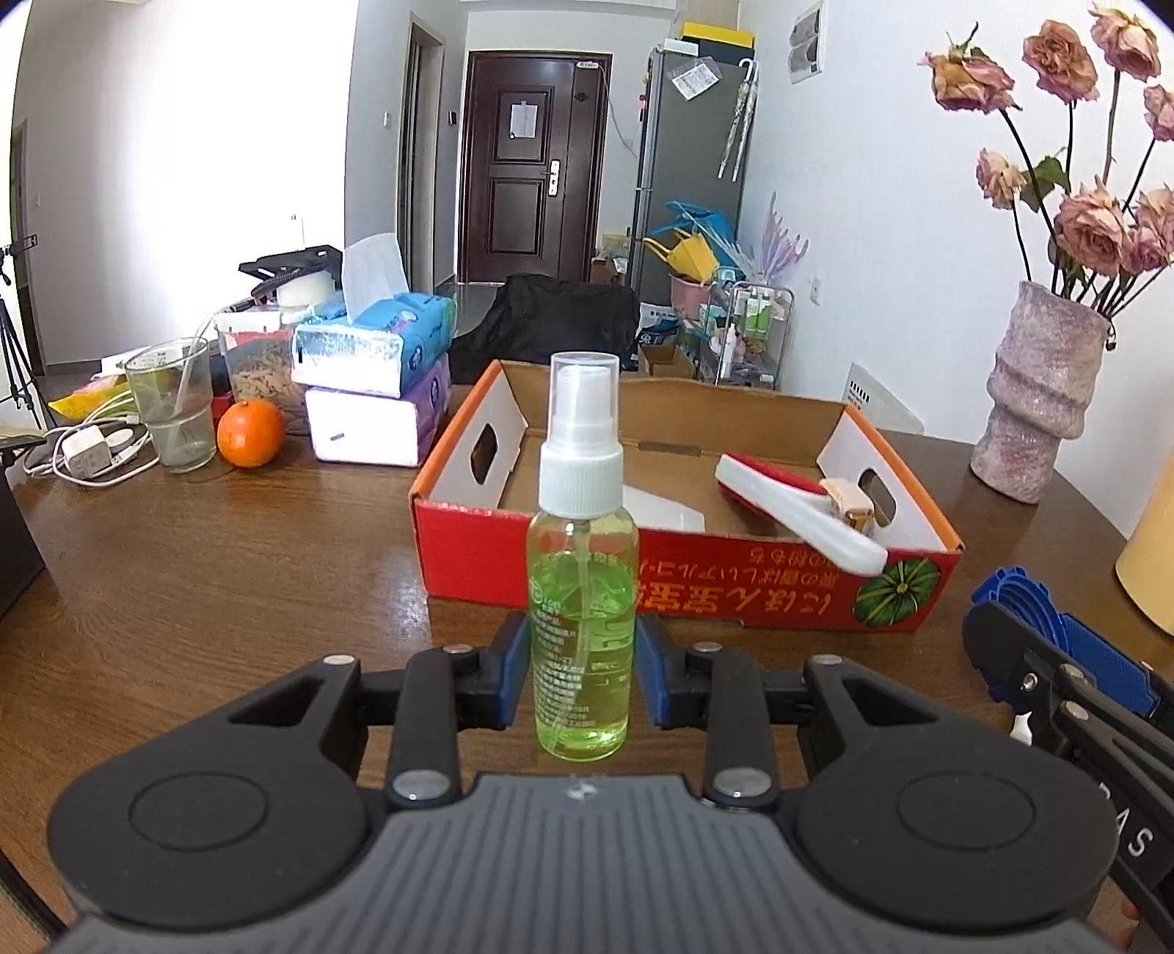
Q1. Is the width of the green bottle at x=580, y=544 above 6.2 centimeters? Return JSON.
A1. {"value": false}

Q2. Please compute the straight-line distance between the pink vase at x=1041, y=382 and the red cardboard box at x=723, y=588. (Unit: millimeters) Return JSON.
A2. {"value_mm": 452}

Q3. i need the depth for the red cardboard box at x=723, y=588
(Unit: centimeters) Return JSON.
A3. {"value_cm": 29.4}

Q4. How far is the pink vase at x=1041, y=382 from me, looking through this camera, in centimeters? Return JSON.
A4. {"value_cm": 41.8}

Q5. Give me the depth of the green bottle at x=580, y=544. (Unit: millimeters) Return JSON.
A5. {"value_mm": 135}

